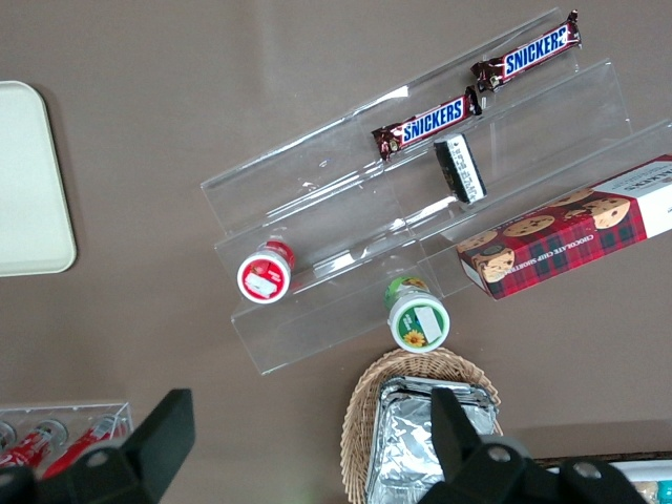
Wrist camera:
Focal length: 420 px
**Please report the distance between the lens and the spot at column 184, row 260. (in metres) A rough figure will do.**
0.59 metres

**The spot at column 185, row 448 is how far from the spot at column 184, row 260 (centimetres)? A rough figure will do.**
49 centimetres

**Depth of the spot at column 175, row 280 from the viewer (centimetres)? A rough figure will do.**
60 centimetres

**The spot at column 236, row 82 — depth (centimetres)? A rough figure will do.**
54 centimetres

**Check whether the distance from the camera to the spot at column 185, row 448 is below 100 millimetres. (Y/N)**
N

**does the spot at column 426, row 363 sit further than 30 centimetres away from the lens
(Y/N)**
Y

